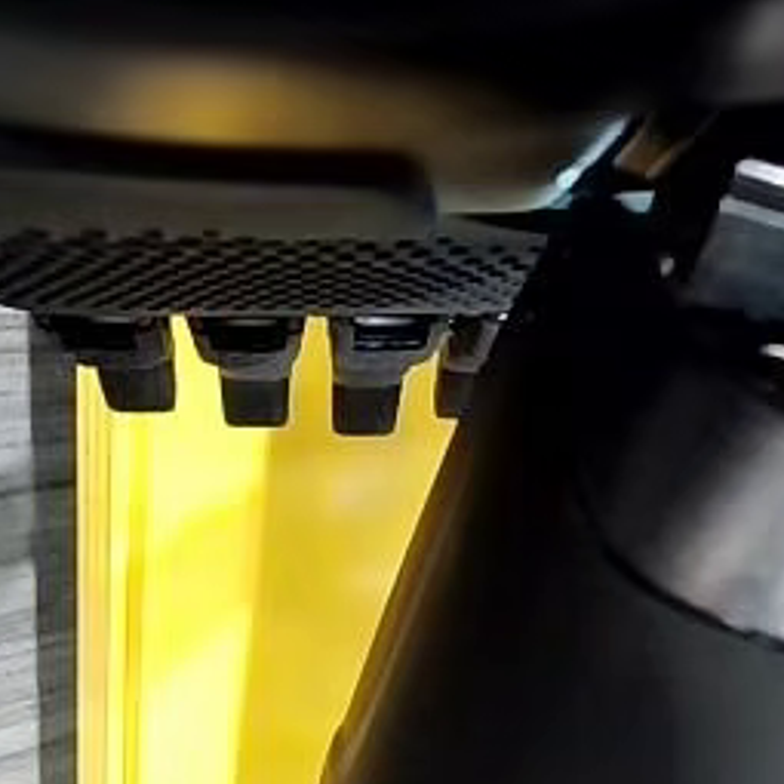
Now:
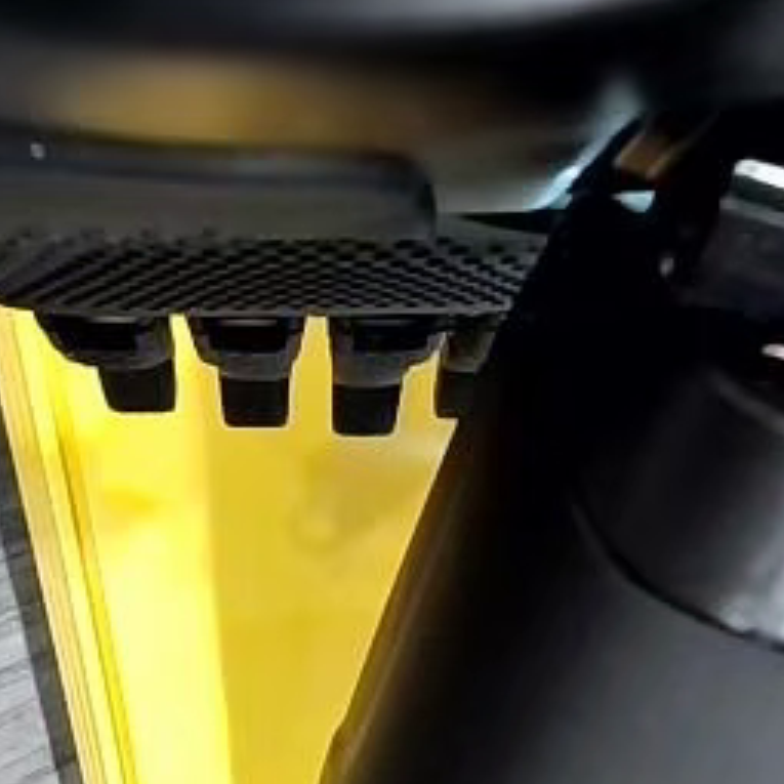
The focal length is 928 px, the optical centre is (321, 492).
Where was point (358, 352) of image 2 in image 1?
on the gripper
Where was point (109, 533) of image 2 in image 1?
[157, 659]
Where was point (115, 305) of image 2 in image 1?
on the gripper
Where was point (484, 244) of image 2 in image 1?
on the gripper
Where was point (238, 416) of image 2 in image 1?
on the gripper
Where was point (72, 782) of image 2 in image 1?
out of view
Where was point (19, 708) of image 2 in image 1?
out of view
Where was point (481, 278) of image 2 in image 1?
on the gripper
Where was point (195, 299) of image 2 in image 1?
on the gripper
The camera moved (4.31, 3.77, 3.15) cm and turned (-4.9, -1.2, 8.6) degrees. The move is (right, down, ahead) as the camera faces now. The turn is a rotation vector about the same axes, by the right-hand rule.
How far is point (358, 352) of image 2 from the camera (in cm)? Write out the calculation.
Match in image 1: it moves with the camera, so can't triangulate
Estimated depth ≈ 15.4 cm
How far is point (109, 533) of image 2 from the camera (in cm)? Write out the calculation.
Match in image 1: (157, 659)
Lens distortion: small
Without the rotation = (157, 659) rotated by (4.9, 1.2, -8.6) degrees = (199, 599)
Shift in x = 199 - 109 = 90 px
Pixels from centre = 199 - 321 = -122 px
Depth = (focal length * move right - pixels from centre * move ahead) / shift = (928 * 4.31 - (-122) * 3.15) / 90 = (3999.68 - (-384.3)) / 90 = 4383.98 / 90 = 48.7 cm
